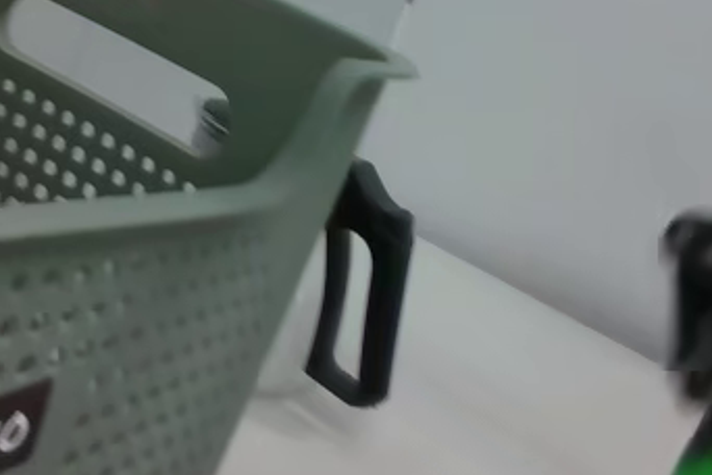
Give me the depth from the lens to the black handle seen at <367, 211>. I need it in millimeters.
564 millimeters
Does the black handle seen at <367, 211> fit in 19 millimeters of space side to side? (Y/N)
N
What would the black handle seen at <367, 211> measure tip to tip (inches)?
4.0 inches
